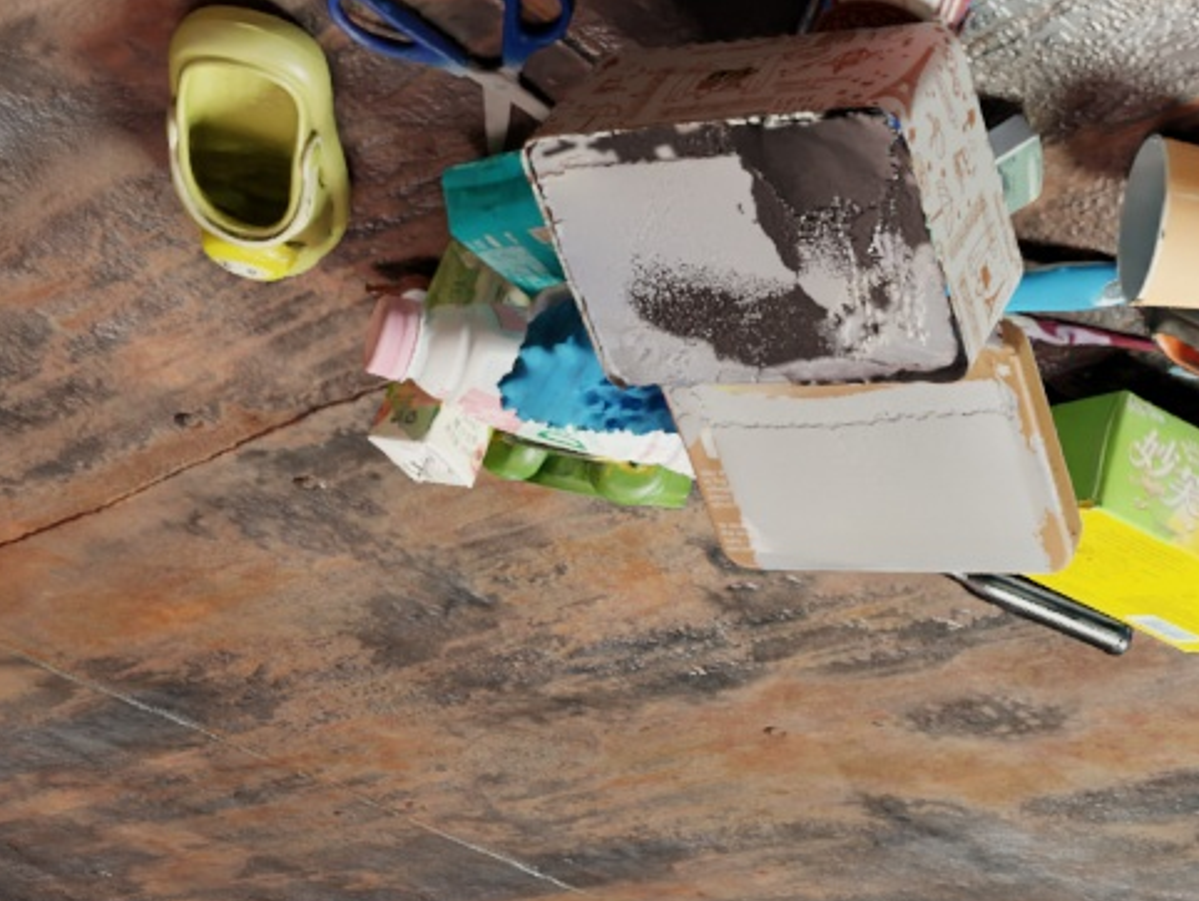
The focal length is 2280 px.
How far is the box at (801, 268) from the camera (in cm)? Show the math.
Opposite edges: (552, 113), (1072, 556)
Actual span parallel to the image plane ≈ 29.2 cm
Span in pixels = √((1072 − 552)² + (556 − 113)²) = 683 px
Depth = focal length × actual span / span in pixels = 2280 × 29.2 / 683 = 97.5 cm
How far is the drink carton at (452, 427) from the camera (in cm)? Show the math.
Opposite edges: (484, 266), (413, 481)
Actual span parallel to the image plane ≈ 11.9 cm
Span in pixels = √((484 − 413)² + (481 − 266)²) = 226 px
Depth = focal length × actual span / span in pixels = 2280 × 11.9 / 226 = 120.1 cm
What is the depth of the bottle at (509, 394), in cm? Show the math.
Opposite edges: (368, 362), (685, 446)
Actual span parallel to the image plane ≈ 16.6 cm
Span in pixels = √((685 − 368)² + (446 − 362)²) = 328 px
Depth = focal length × actual span / span in pixels = 2280 × 16.6 / 328 = 115.4 cm
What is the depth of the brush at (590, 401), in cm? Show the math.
Opposite edges: (521, 346), (1115, 307)
Actual span parallel to the image plane ≈ 28.8 cm
Span in pixels = √((1115 − 521)² + (346 − 307)²) = 595 px
Depth = focal length × actual span / span in pixels = 2280 × 28.8 / 595 = 110.4 cm
